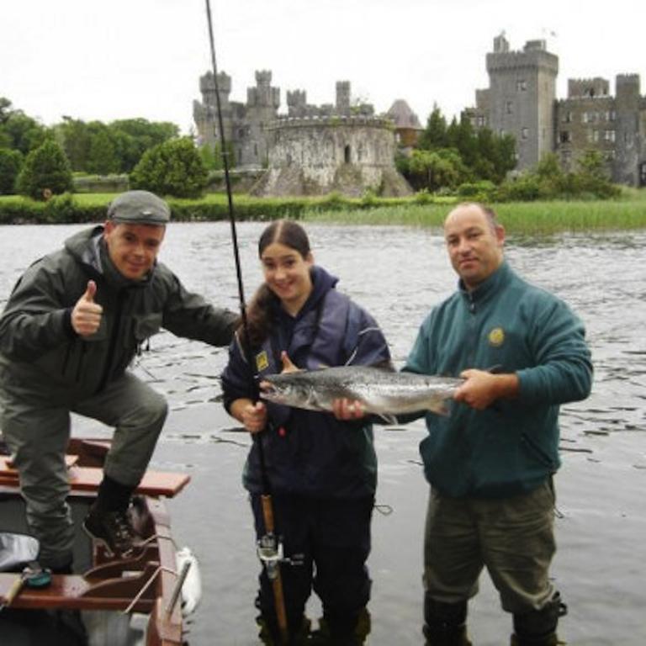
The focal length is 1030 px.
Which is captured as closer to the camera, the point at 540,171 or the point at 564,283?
the point at 564,283

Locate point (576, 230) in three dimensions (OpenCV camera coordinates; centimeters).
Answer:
(1159, -421, 4725)

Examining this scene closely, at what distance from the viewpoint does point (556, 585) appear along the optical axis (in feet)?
25.8

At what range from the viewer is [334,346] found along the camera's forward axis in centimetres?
530

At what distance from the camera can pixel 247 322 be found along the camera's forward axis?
17.8ft

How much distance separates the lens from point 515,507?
5012 mm

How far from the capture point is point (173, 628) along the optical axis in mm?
4809

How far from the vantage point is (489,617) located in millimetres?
7094

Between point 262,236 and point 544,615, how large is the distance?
2.41 meters

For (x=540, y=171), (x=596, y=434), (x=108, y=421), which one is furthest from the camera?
(x=540, y=171)

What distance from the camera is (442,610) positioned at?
569 cm

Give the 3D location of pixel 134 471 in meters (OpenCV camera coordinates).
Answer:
(-1.06, 0.84, 5.83)

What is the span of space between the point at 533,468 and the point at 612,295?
21.5 meters

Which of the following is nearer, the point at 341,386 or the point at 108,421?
the point at 341,386

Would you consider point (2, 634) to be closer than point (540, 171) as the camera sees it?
Yes

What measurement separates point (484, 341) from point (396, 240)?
140 ft

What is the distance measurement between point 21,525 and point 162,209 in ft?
8.12

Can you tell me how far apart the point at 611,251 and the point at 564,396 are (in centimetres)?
3371

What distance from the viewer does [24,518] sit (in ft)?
22.0

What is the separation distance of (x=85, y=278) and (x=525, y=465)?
247 centimetres

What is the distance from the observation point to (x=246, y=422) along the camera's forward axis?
5336 mm

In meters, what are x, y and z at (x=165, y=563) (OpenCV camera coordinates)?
(-0.86, 1.31, 5.61)

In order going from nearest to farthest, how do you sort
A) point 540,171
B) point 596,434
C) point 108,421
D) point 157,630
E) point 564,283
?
point 157,630 → point 108,421 → point 596,434 → point 564,283 → point 540,171
